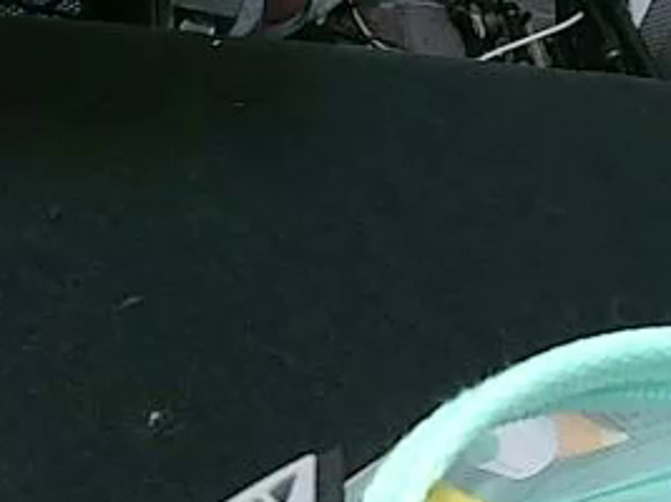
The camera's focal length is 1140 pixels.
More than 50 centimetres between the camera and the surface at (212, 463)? No.
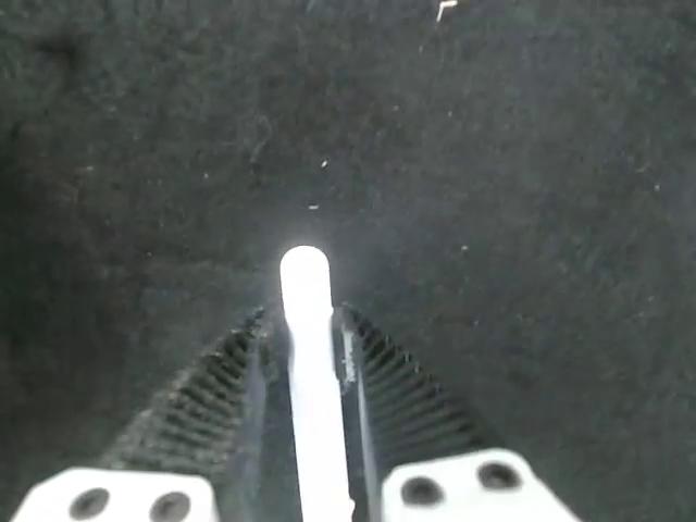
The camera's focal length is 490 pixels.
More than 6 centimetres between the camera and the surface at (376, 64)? Yes.
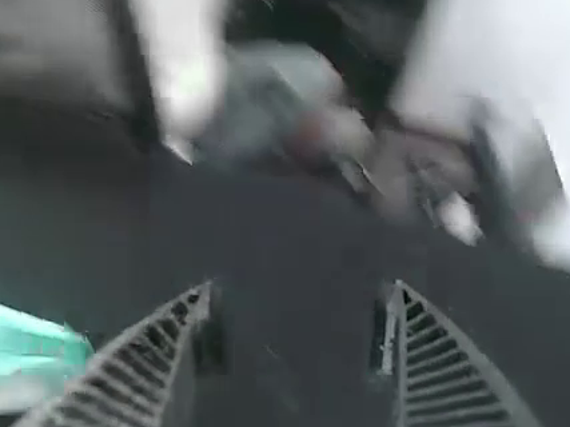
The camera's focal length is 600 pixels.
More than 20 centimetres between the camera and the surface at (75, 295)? Yes.
